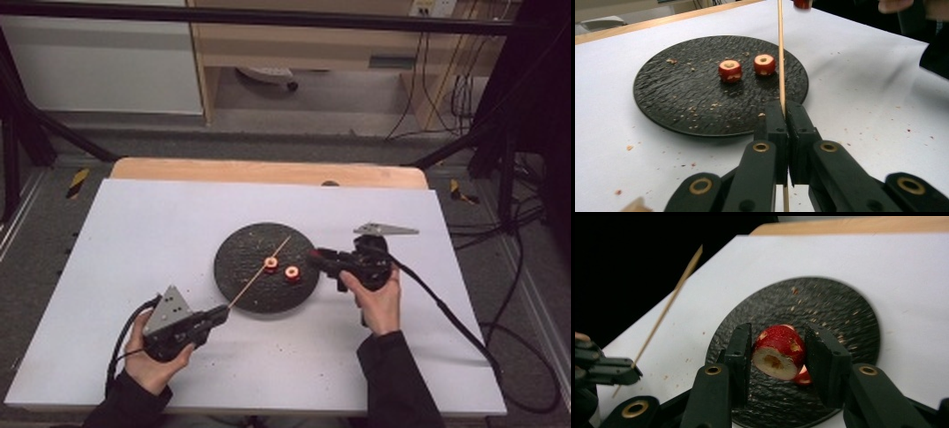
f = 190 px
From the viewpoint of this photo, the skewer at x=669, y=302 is 47.7 centimeters away.
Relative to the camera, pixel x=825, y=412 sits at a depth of 15.4 centimeters.
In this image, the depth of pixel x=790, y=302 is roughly 27.1 centimeters.
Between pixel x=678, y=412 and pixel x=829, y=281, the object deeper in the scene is pixel x=829, y=281.
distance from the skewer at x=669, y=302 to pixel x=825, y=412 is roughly 44.4 centimeters
